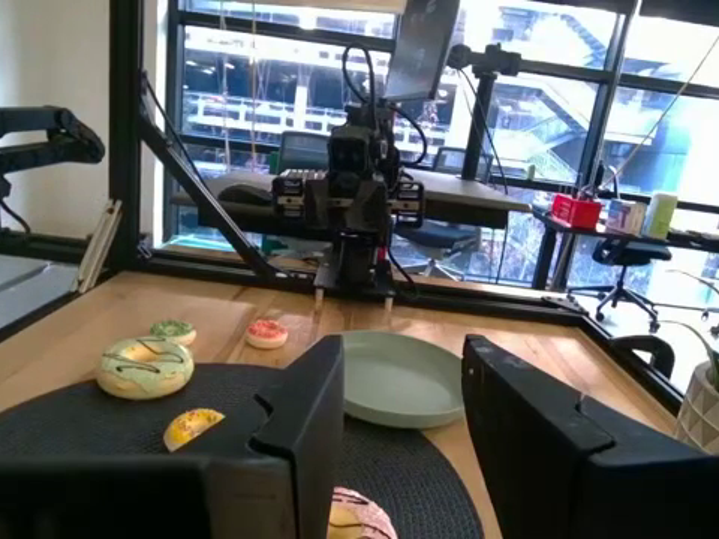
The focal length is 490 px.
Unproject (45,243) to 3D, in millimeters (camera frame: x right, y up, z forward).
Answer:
(-488, 41, 751)

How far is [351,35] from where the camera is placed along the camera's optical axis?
3013 mm

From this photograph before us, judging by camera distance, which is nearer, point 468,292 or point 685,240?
point 468,292

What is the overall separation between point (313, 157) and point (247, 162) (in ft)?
2.153

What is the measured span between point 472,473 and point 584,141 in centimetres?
334.2

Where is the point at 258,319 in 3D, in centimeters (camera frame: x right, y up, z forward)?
(-12.9, -6.4, 62.1)

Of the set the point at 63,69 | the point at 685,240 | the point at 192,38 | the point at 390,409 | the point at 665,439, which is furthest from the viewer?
the point at 192,38

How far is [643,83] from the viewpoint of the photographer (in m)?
3.125

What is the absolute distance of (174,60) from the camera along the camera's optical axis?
3065 mm

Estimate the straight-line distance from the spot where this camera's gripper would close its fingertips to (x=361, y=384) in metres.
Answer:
0.396

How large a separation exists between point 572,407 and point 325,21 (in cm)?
333.1

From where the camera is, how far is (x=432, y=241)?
9.134 feet

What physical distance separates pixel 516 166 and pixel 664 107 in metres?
1.021

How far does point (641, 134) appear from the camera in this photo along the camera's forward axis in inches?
126.45

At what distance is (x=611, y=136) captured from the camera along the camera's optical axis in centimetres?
321.9

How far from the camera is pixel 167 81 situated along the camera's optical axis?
10.119 feet

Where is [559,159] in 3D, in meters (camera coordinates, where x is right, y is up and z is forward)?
(1.347, 0.742, 3.262)

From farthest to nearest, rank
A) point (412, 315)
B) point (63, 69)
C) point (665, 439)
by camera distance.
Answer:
point (63, 69) → point (412, 315) → point (665, 439)

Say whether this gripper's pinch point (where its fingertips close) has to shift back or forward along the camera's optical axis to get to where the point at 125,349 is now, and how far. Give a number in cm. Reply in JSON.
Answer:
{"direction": "forward", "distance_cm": 32.0}

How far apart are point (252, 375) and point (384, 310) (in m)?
0.287

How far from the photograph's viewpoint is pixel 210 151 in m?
3.216

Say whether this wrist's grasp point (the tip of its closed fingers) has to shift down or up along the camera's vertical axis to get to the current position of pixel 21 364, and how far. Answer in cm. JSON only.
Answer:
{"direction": "down", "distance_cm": 6.8}

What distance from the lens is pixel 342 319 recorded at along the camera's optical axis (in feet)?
2.176

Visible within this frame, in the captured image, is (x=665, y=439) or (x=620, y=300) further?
(x=620, y=300)

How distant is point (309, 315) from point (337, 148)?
0.228 meters

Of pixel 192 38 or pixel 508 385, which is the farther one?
pixel 192 38

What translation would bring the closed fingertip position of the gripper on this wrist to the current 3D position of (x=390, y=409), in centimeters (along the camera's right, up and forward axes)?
(1.5, -10.1, 30.8)
